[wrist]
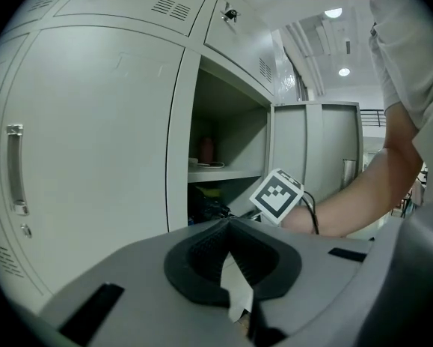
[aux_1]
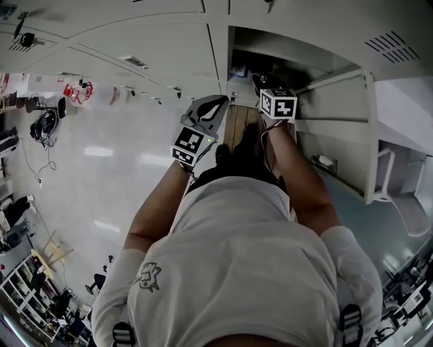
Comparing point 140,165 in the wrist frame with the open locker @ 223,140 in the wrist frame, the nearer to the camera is point 140,165 in the wrist frame.
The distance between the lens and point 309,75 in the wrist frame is 2733 millimeters.
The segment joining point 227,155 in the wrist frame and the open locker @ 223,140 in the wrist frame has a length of 80 millimeters.
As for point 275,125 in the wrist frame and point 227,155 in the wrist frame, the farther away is point 227,155 in the wrist frame.
